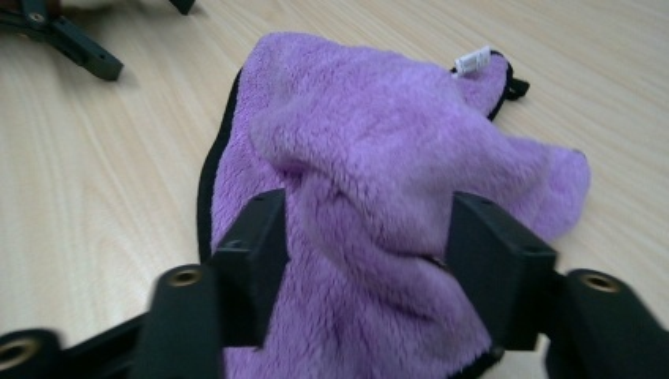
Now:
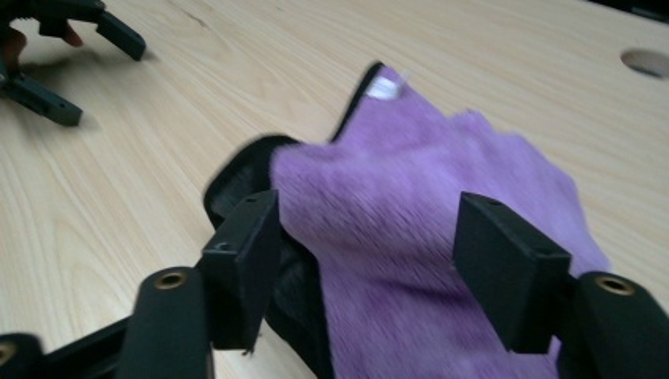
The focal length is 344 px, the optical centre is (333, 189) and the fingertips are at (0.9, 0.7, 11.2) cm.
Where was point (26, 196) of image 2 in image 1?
[56, 155]
